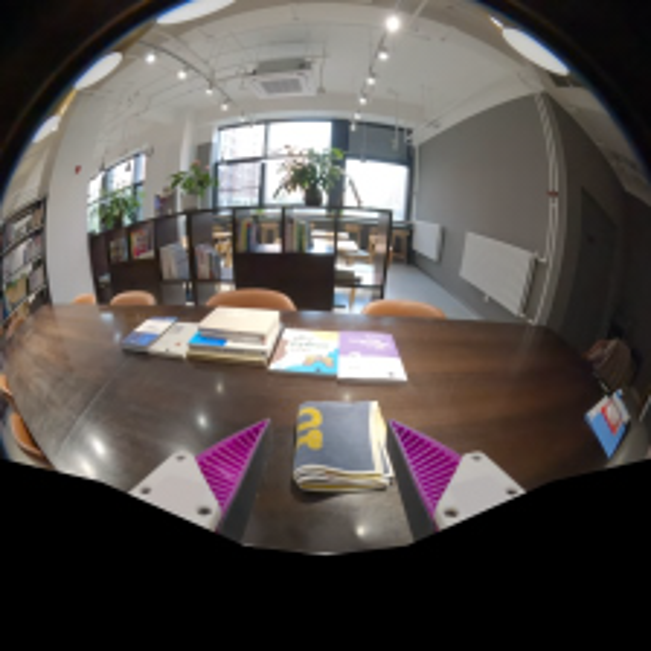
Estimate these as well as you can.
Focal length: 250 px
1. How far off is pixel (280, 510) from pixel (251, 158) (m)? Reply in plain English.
roughly 6.63 m
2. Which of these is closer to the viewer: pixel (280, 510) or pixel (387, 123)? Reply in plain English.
Closer: pixel (280, 510)
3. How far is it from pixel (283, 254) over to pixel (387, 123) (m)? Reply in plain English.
Around 5.24 m.
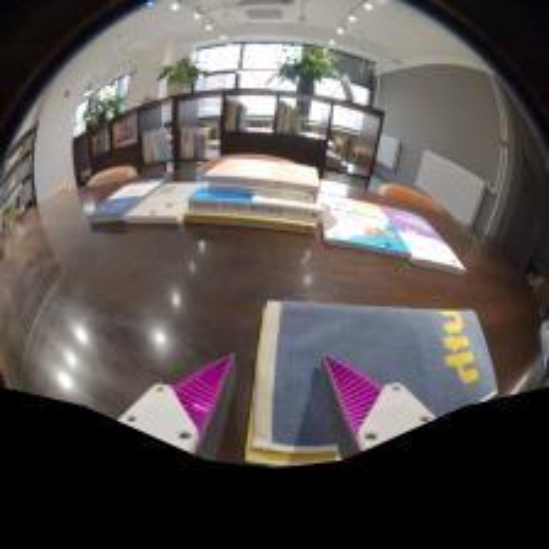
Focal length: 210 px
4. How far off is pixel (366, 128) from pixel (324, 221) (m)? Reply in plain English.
roughly 1.58 m
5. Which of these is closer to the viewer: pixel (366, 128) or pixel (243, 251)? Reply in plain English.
Closer: pixel (243, 251)
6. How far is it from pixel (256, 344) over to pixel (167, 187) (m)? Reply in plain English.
Around 0.51 m.
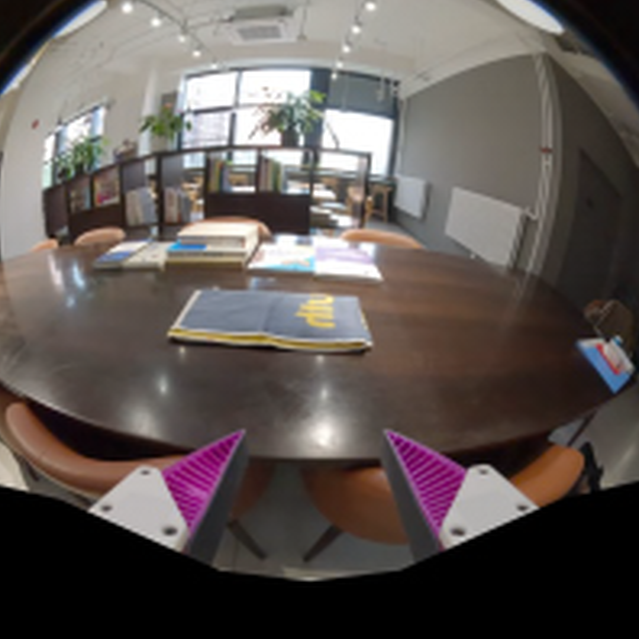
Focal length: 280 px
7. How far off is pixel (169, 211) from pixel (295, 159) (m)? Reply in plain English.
roughly 4.32 m
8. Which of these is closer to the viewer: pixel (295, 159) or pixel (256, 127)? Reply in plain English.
Closer: pixel (256, 127)
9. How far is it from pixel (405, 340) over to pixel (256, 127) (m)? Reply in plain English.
Around 1.97 m.
